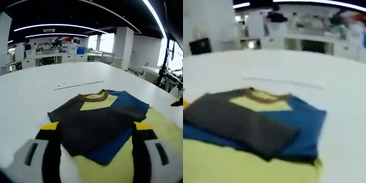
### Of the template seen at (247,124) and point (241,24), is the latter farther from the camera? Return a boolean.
True

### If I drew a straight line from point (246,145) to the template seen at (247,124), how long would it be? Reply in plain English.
The distance is about 56 millimetres.

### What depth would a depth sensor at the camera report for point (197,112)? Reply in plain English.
About 327 millimetres.

